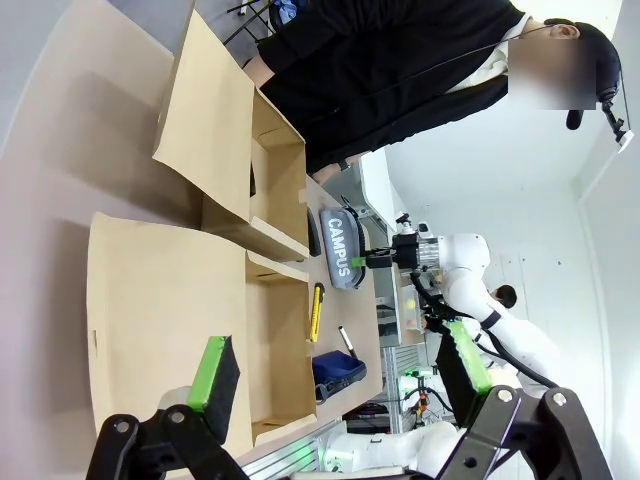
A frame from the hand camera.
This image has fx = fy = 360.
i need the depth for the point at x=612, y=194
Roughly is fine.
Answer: Maybe 234cm.
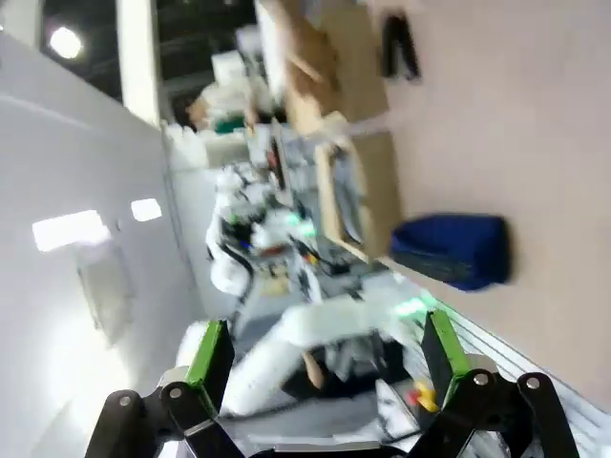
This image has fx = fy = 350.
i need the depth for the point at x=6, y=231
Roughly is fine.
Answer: Maybe 162cm.
